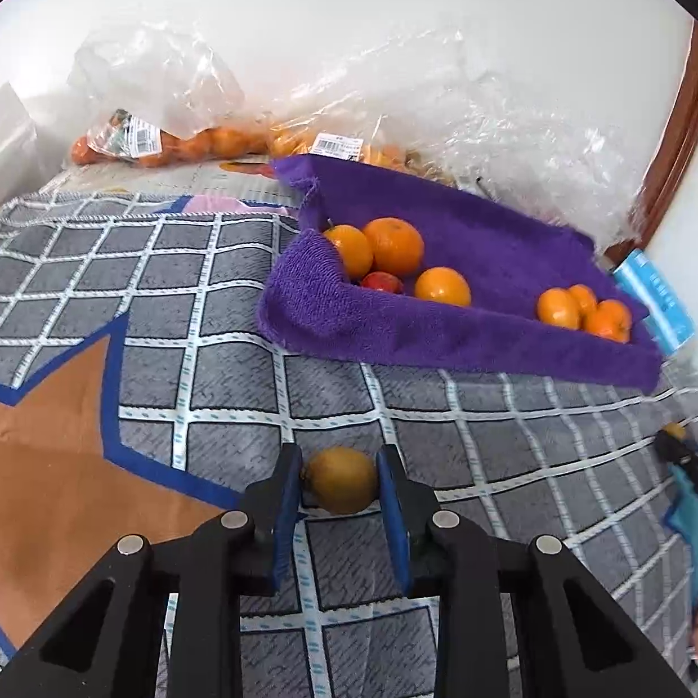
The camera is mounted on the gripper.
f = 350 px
Q1. i need the depth for the purple towel
Answer in cm.
A1. about 30 cm

Q2. Quick one: is the yellow fruit located at (x=342, y=477) under 1 cm wide? Reply YES or NO.
A2. NO

Q3. Can you see whether the small red fruit located at (x=386, y=278) or the yellow fruit located at (x=342, y=477) is farther from the camera?
A3. the small red fruit

